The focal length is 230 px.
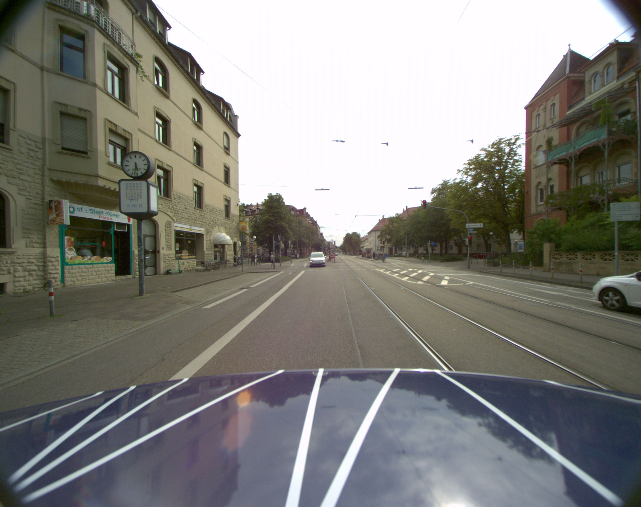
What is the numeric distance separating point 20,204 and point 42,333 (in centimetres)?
669

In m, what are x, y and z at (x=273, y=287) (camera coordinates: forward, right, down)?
(11.96, -2.56, 1.65)

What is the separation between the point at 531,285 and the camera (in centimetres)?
1125

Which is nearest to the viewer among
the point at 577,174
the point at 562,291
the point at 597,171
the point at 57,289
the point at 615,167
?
the point at 57,289

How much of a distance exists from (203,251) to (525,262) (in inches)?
1036

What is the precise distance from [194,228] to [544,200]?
32.6m

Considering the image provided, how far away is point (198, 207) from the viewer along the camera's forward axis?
19.1 meters

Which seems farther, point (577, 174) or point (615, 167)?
point (577, 174)

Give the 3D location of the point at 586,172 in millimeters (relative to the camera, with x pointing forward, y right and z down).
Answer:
(18743, 22070, -6944)

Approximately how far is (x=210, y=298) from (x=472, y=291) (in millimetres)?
10521

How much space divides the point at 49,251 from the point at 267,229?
3530cm

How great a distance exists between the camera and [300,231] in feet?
177

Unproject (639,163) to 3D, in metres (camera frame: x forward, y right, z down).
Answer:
(15.31, 21.62, -6.26)

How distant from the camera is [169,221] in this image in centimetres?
1523

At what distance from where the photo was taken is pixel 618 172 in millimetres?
20315

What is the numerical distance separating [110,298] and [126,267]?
16.6ft

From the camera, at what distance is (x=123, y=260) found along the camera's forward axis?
39.5 feet

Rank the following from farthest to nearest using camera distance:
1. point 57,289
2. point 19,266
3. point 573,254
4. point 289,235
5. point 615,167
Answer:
point 289,235, point 615,167, point 573,254, point 57,289, point 19,266

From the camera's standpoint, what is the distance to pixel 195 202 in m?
18.8

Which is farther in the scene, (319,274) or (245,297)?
(319,274)

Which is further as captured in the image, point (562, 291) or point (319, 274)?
point (319, 274)

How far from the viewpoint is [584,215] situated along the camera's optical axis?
17133 mm

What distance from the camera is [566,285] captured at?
10.9 metres
